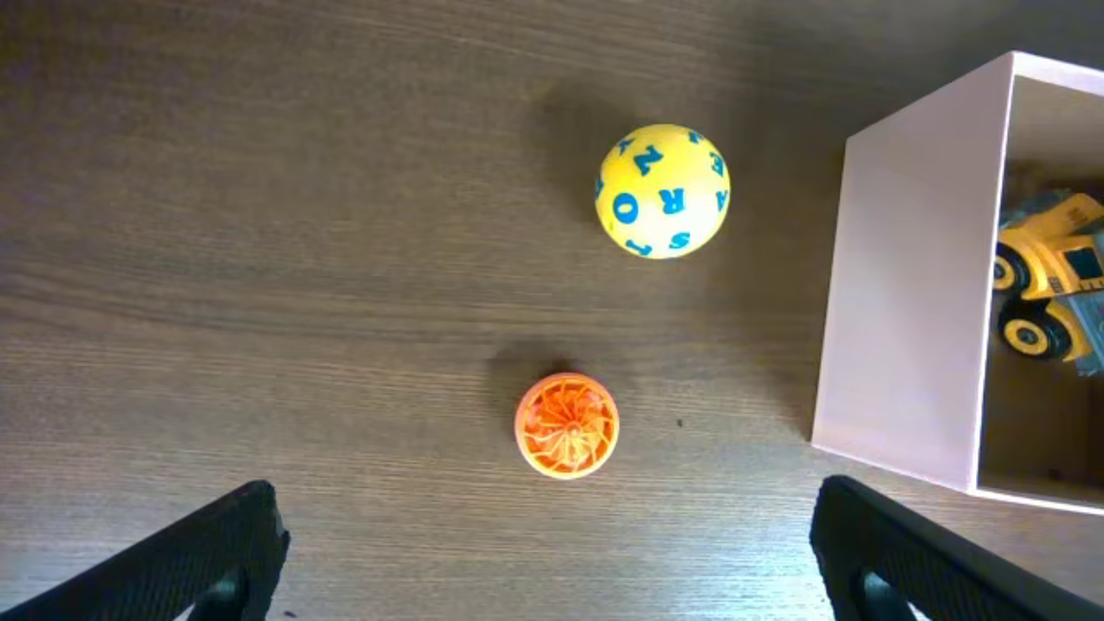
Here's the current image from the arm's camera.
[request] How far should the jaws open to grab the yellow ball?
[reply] Probably around 6.2 centimeters.
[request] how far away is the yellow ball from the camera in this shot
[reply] Around 25.2 centimeters.
